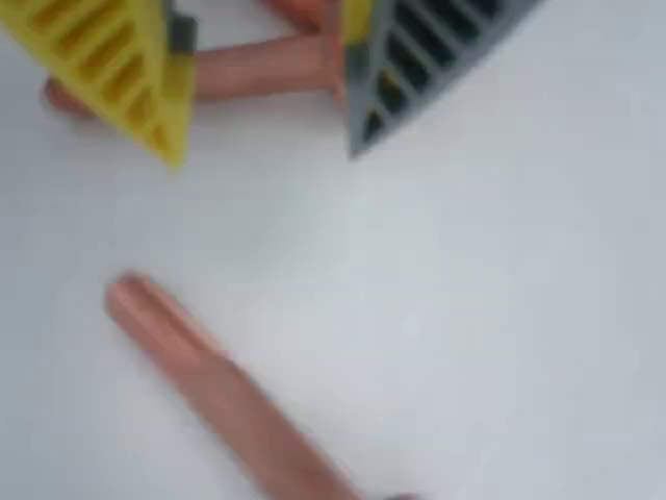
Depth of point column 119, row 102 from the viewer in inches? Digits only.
3.0

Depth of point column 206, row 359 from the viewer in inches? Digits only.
6.1

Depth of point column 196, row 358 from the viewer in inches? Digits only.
6.0

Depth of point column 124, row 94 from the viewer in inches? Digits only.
3.0

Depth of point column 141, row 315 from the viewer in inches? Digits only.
5.9

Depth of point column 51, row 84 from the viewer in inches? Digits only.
5.0

